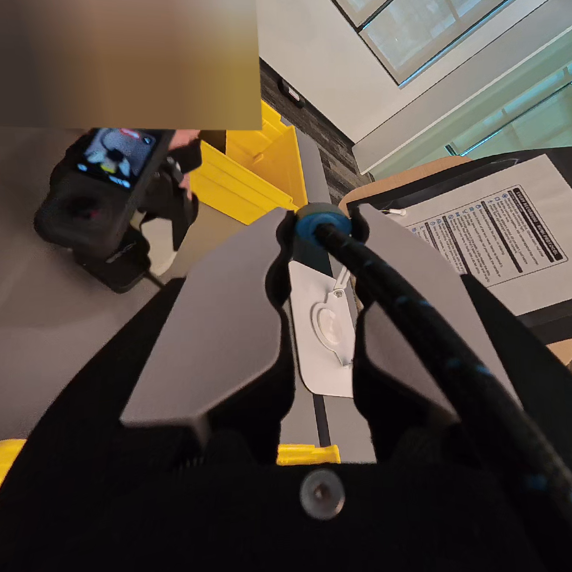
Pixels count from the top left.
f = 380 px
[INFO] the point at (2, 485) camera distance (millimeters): 65
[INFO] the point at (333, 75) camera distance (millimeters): 3086
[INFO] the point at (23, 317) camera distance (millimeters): 349
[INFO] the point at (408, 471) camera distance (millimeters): 56
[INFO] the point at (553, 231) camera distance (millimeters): 434
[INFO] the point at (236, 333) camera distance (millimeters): 83
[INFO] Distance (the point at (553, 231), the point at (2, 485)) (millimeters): 538
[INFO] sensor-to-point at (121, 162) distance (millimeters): 245
